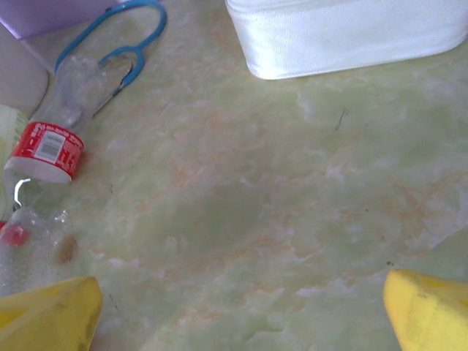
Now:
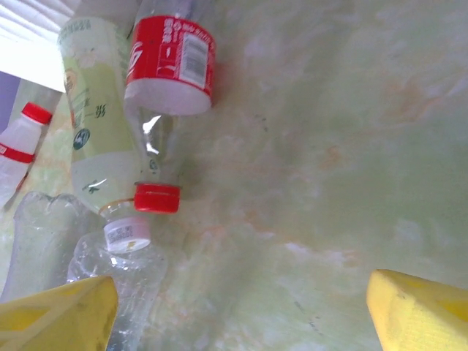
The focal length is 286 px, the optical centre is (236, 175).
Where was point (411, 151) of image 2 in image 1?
[179, 201]
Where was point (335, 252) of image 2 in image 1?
[136, 260]
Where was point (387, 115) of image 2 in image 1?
[172, 183]
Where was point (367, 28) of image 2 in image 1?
[170, 140]
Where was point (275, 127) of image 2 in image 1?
[116, 190]
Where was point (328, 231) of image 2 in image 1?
[134, 249]
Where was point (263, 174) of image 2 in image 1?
[104, 218]
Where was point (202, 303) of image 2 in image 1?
hidden
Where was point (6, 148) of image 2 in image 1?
out of view
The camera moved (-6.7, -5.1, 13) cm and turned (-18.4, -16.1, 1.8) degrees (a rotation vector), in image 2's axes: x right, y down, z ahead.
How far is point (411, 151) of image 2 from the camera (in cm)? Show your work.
In image 1: (179, 201)
Lens distortion: small
Corrected for the turn = (179, 201) rotated by (18.4, 16.1, -1.8) degrees = (260, 108)
Parallax in x = 260 - 411 = -151 px
Pixels from centre = 260 - 236 = 24 px
Depth = (focal length * move right - pixels from centre * move ahead) / parallax = (286 * (-6.7) - 24 * 13) / (-151) = (-1916.2 - 312) / (-151) = -2228.2 / (-151) = 14.8 cm
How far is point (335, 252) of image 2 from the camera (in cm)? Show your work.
In image 1: (136, 260)
Lens distortion: small
Corrected for the turn = (136, 260) rotated by (18.4, 16.1, -1.8) degrees = (224, 165)
Parallax in x = 224 - 335 = -111 px
Pixels from centre = 224 - 236 = -12 px
Depth = (focal length * move right - pixels from centre * move ahead) / parallax = (286 * (-6.7) - (-12) * 13) / (-111) = (-1916.2 - (-156)) / (-111) = -1760.2 / (-111) = 15.9 cm
